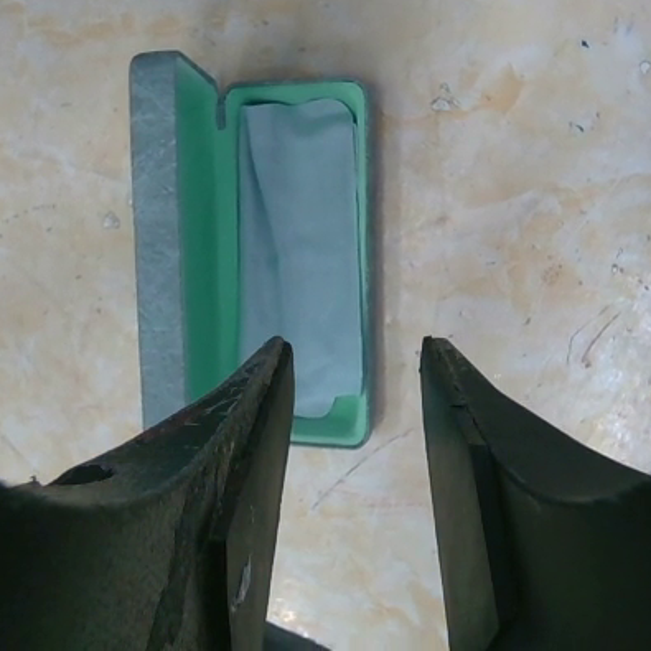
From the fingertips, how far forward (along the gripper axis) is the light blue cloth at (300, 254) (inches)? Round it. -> 4in in the pointing direction.
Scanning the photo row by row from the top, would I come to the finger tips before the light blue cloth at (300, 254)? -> No.
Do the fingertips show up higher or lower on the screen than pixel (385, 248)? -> In the image, the fingertips appear lower than pixel (385, 248).
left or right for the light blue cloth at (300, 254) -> left
